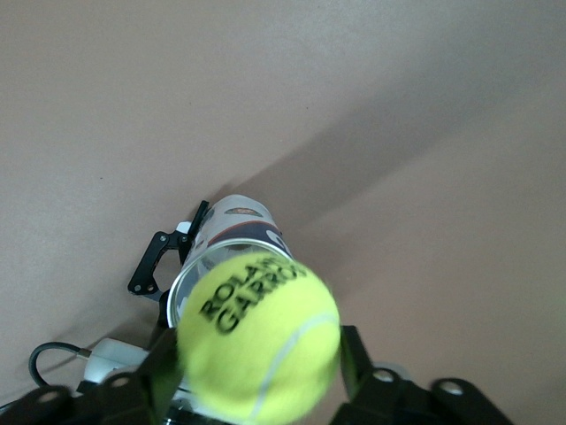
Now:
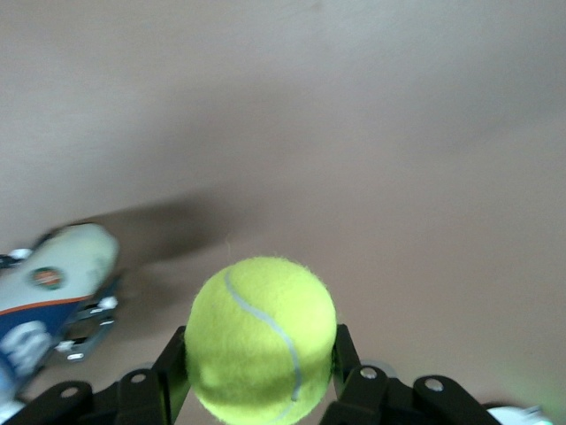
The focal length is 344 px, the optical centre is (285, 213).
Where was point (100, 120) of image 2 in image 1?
[209, 61]
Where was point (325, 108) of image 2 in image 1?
out of view
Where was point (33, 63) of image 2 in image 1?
[132, 12]
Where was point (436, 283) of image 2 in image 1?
out of view
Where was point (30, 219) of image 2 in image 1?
[145, 203]
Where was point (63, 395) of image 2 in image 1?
on the gripper
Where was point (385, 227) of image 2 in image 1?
[533, 108]
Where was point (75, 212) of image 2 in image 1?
[194, 182]
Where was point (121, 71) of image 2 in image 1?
out of view
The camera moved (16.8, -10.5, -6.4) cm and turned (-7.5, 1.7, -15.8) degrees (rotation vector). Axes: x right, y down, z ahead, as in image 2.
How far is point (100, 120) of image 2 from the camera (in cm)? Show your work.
In image 1: (209, 61)
Lens distortion: small
Corrected for the turn = (209, 61) rotated by (7.5, -1.7, 15.8) degrees = (247, -15)
Parallax in x = 247 − 100 = 147 px
Pixels from centre = 247 − 285 = -38 px
Depth = (focal length × move right − pixels from centre × move ahead) ÷ parallax = (344 × 16.8 − (-38) × (-6.4)) ÷ 147 = (5779.2 − 243.2) ÷ 147 = 5536 ÷ 147 = 37.7 cm
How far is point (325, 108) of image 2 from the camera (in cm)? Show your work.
In image 1: out of view, so can't triangulate
Depth ≈ 37.5 cm
